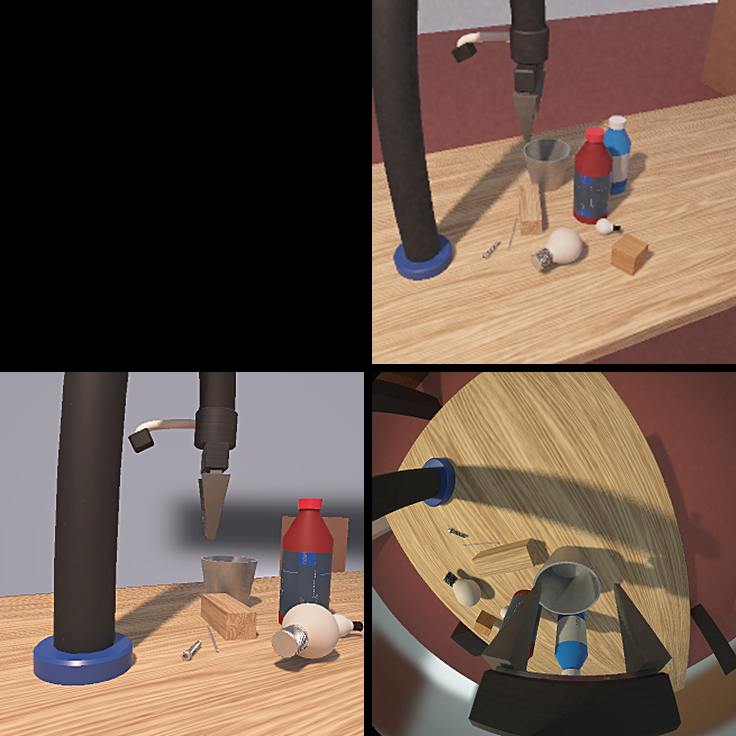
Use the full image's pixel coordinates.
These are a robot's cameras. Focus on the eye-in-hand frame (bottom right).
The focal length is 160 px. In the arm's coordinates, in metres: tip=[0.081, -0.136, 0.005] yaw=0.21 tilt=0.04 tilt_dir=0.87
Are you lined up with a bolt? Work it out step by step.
Bolt: pixel (455, 532)
Going straight down, the gripper lands at: (576, 555)
Error right in the image ≈ -0.220 m
Error up in the image ≈ 0.033 m
Image right, in the arm's axes = (cos(yaw), sin(yaw)) = (cos(0.21), sin(0.21)) = (0.978, 0.208)
Image up, in the arm's axes = (-sin(yaw), cos(yaw)) = (-0.208, 0.978)
Move = error right × image right + error up × image up = -0.220 × (0.978, 0.208) + 0.033 × (-0.208, 0.978) = (-0.222, -0.013) m
Target = tip + move = (0.081, -0.136) + (-0.222, -0.013) = (-0.141, -0.149) m
Distance to move = √((-0.222)² + (-0.013)²) = 0.222 m
Lined up (within 0.02 m)? 0.222 ≥ 0.02, so no
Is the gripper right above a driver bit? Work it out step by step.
Driver bit: pixel (480, 544)
Going straight down, the gripper lands at: (576, 555)
Error right in the image ≈ -0.170 m
Error up in the image ≈ 0.007 m
Image right, in the arm's axes = (cos(yaw), sin(yaw)) = (cos(0.21), sin(0.21)) = (0.978, 0.208)
Image up, in the arm's axes = (-sin(yaw), cos(yaw)) = (-0.208, 0.978)
Move = error right × image right + error up × image up = -0.170 × (0.978, 0.208) + 0.007 × (-0.208, 0.978) = (-0.168, -0.029) m
Target = tip + move = (0.081, -0.136) + (-0.168, -0.029) = (-0.087, -0.165) m
Distance to move = √((-0.168)² + (-0.029)²) = 0.170 m
Lined up (within 0.02 m)? 0.170 ≥ 0.02, so no
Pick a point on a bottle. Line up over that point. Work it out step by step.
Bottle: pixel (571, 643)
Going straight down, the gripper lands at: (576, 555)
Error right in the image ≈ -0.009 m
Error up in the image ≈ -0.132 m
Image right, in the arm's axes = (cos(yaw), sin(yaw)) = (cos(0.21), sin(0.21)) = (0.978, 0.208)
Image up, in the arm's axes = (-sin(yaw), cos(yaw)) = (-0.208, 0.978)
Move = error right × image right + error up × image up = -0.009 × (0.978, 0.208) + (-0.132) × (-0.208, 0.978) = (0.019, -0.131) m
Target = tip + move = (0.081, -0.136) + (0.019, -0.131) = (0.100, -0.267) m
Distance to move = √(0.019² + (-0.131)²) = 0.132 m
Lined up to begin with (within 0.02 m)? 0.132 ≥ 0.02, so no
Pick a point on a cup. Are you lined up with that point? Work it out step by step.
Cup: pixel (567, 581)
Going straight down, the gripper lands at: (576, 555)
Error right in the image ≈ -0.014 m
Error up in the image ≈ -0.062 m
Image right, in the arm's axes = (cos(yaw), sin(yaw)) = (cos(0.21), sin(0.21)) = (0.978, 0.208)
Image up, in the arm's axes = (-sin(yaw), cos(yaw)) = (-0.208, 0.978)
Move = error right × image right + error up × image up = -0.014 × (0.978, 0.208) + (-0.062) × (-0.208, 0.978) = (-0.001, -0.064) m
Target = tip + move = (0.081, -0.136) + (-0.001, -0.064) = (0.080, -0.200) m
Distance to move = √((-0.001)² + (-0.064)²) = 0.064 m
Lined up (within 0.02 m)? 0.064 ≥ 0.02, so no
